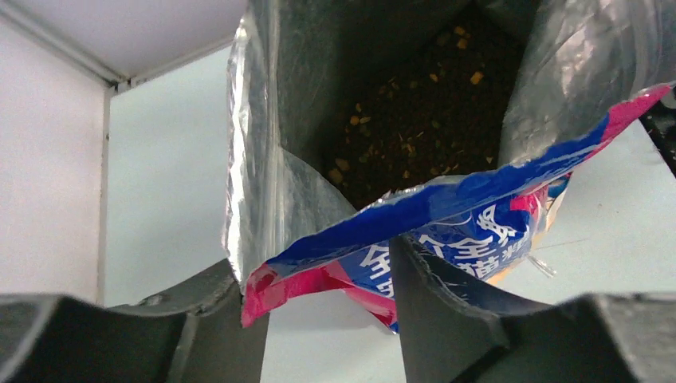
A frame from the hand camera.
[request] Point (x=140, y=274) — depth?
[reply] 48.0 cm
[request] Point (x=473, y=84) — depth?
[reply] 28.0 cm
[request] Point (x=458, y=271) — depth?
[reply] 9.3 cm
[request] Point (x=154, y=213) — depth?
[reply] 50.4 cm
[request] Point (x=296, y=326) — depth?
[reply] 39.6 cm
